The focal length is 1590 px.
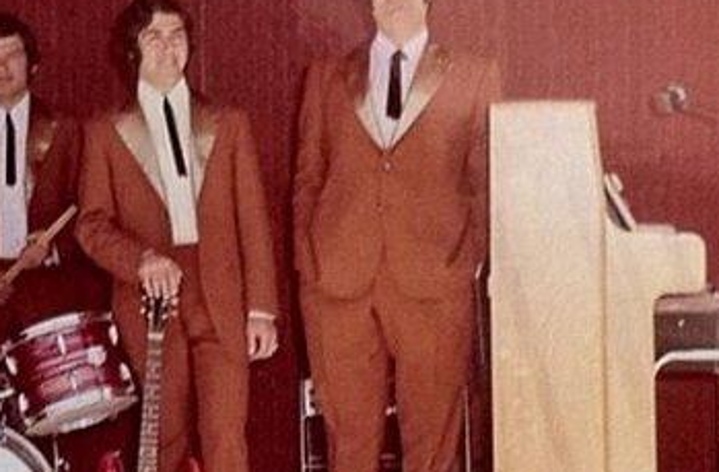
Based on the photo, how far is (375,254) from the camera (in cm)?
442

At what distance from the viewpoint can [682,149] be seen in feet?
18.5

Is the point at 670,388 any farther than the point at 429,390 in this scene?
Yes

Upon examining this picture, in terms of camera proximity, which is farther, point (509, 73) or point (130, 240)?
point (509, 73)

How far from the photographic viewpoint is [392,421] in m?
5.36

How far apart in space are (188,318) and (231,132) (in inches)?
21.1

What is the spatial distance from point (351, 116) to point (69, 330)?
38.8 inches

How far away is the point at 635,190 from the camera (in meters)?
5.63

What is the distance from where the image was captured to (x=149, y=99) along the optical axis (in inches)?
176

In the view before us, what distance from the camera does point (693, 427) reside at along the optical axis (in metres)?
5.62

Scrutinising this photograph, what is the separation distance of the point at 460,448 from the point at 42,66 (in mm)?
2067

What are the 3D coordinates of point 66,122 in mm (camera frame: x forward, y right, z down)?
(5090, -943, -367)

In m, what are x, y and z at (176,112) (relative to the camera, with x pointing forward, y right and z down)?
(4.49, -0.52, -0.35)

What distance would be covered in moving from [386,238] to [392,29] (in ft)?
1.89

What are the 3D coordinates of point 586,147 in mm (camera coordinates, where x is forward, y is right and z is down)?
(4133, 573, -223)

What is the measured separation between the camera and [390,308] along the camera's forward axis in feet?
14.6

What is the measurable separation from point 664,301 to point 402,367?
73 cm

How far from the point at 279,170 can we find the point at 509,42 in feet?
3.08

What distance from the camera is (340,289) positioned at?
4433mm

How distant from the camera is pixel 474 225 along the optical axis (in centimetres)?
453
